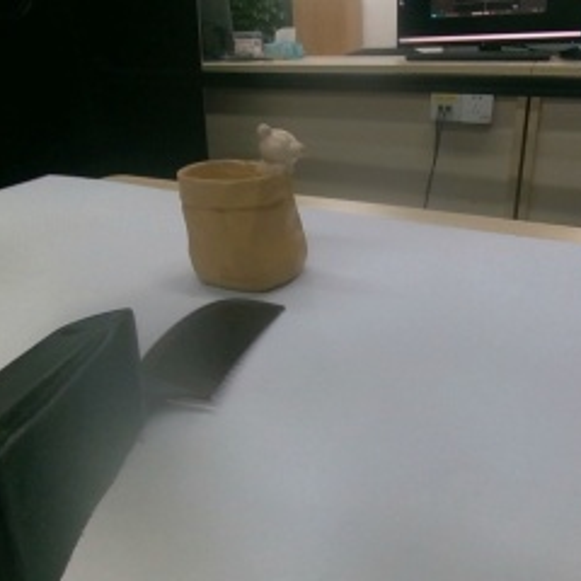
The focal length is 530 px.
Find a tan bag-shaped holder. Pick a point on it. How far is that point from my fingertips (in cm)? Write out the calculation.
Where the fingertips would meet: at (391, 320), depth ≈ 11.2 cm
Tan bag-shaped holder: at (245, 233), depth ≈ 34.4 cm
Forward = object depth - fingertip depth = 34.4 - 11.2 = 23.2 cm
Right of the fingertips ≈ -7.7 cm
Down from the fingertips ≈ -4.3 cm
Distance = √(forward² + right² + down²) = √(23.2² + (-7.7)² + (-4.3)²) = 24.8 cm
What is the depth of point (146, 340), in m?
0.31
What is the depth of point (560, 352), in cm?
28.4
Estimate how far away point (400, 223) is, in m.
0.48
